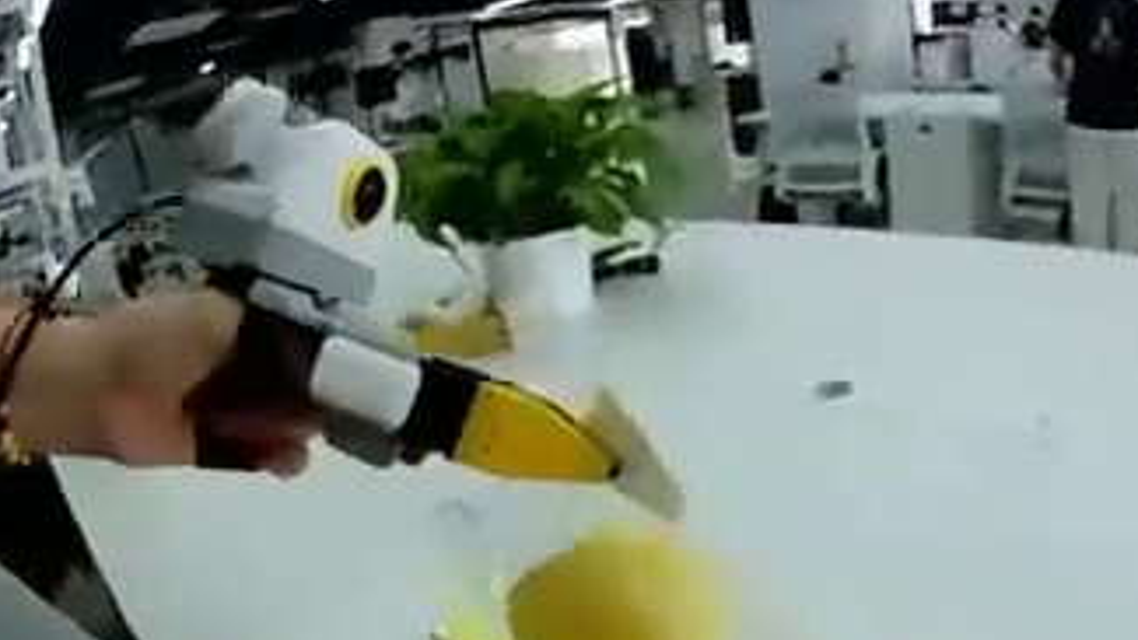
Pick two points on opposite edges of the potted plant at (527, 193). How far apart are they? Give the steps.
True span ≈ 26.7 cm
Endpoints: (479, 245), (615, 100)
Span in pixels = √((615 − 479)² + (245 − 100)²) = 199 px
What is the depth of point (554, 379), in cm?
83.4
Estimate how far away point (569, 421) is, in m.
0.23
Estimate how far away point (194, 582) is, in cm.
56.1
